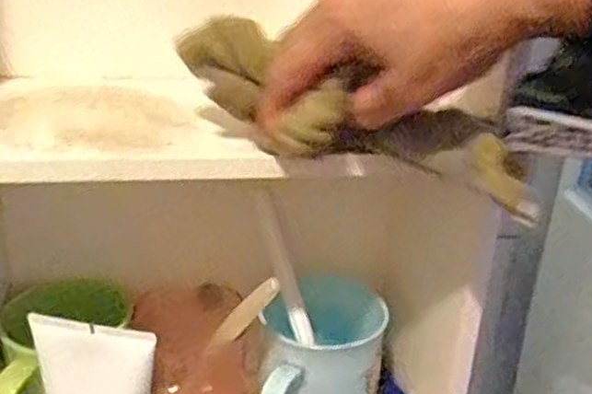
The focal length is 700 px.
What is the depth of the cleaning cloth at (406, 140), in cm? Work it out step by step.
Endpoints: (175, 51), (530, 198)
Actual size ≈ 18.0 cm
Size in the image = sqrt((530 - 175)^2 + (198 - 51)^2) = 384 px
Distance from the camera = focal length * actual size / size in the image = 700 * 18.0 / 384 = 32.8 cm
